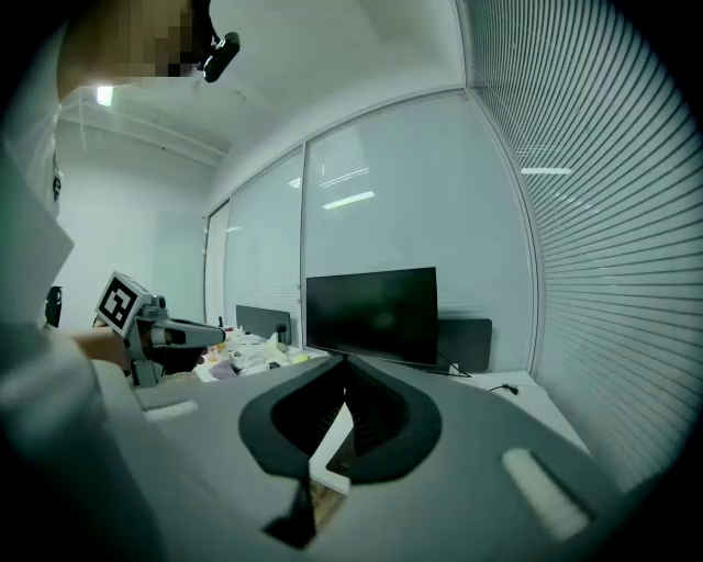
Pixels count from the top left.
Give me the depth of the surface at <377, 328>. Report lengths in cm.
61
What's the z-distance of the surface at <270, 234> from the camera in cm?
117
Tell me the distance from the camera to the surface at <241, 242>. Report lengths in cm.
140
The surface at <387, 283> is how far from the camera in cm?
60
